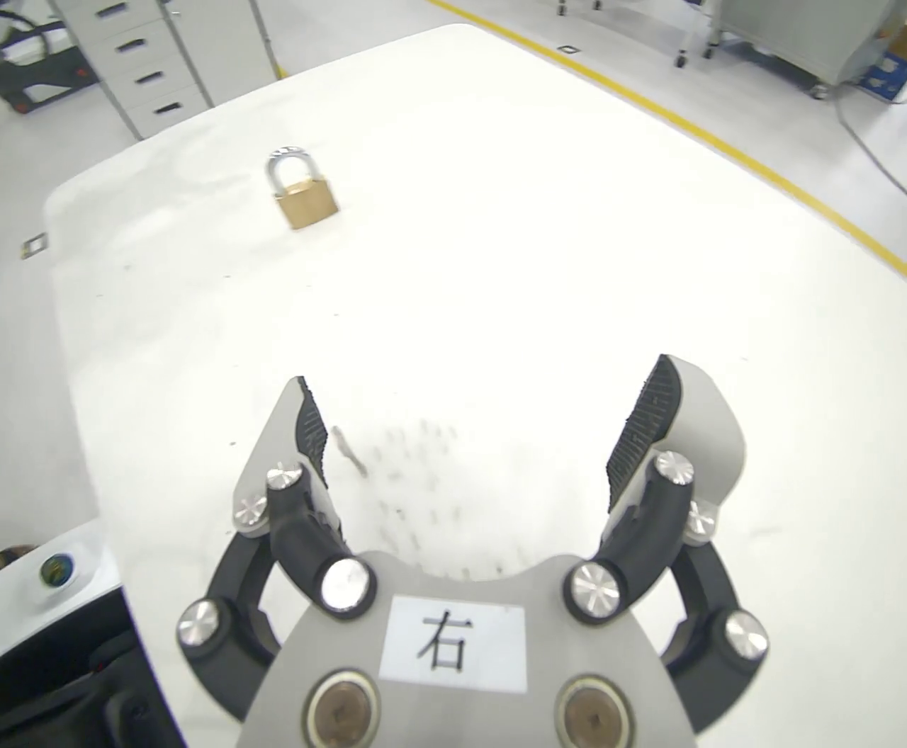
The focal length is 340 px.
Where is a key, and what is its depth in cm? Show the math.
Position in the image: (348, 451)
Edge pixels: (331, 427), (365, 477)
Apparent size = √((365 − 331)² + (477 − 427)²) = 60 px
Real size ≈ 3.9 cm
Depth = focal length × real size / apparent size = 340 × 3.9 / 60 = 22.1 cm
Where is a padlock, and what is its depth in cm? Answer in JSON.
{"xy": [305, 196], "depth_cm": 27.5}
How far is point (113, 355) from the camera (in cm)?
24.4
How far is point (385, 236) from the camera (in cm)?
28.6
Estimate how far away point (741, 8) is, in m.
1.93
